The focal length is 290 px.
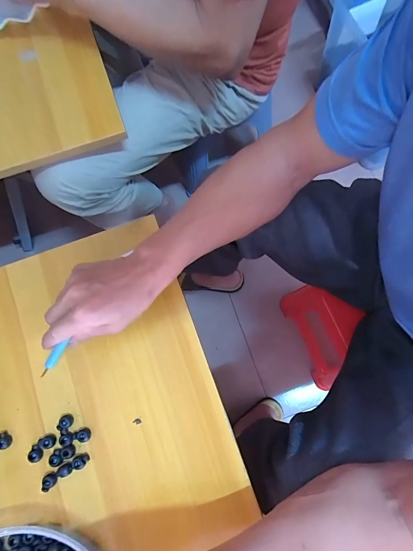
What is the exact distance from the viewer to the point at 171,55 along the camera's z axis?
452 millimetres

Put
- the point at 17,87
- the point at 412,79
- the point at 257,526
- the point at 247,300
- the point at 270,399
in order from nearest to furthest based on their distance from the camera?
the point at 412,79 → the point at 257,526 → the point at 17,87 → the point at 270,399 → the point at 247,300

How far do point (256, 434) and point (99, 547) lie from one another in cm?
37.5

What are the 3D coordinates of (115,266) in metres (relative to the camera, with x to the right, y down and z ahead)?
(-0.101, -0.007, 0.339)

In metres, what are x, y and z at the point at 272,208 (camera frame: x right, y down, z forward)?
(0.089, -0.086, 0.379)

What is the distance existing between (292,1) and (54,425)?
2.436 ft

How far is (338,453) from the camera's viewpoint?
313 mm

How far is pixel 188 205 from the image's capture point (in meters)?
0.364

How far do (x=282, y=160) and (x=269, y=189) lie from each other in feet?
0.115

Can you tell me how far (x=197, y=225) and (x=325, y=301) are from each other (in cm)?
43.5

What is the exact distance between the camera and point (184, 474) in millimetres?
326

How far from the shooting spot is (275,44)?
565 millimetres

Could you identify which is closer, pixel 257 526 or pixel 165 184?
pixel 257 526

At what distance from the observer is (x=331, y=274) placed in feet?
1.607

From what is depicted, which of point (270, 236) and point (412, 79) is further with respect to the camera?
point (270, 236)

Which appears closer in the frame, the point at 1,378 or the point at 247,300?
the point at 1,378

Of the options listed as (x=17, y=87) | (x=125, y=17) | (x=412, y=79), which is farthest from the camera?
(x=17, y=87)

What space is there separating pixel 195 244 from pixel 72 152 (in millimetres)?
277

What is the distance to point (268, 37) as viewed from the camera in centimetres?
54.3

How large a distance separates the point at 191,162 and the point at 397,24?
745 millimetres

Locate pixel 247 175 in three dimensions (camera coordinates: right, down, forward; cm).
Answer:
(5.1, -11.6, 35.0)

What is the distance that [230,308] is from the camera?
103.8cm

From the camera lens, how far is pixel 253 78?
597mm
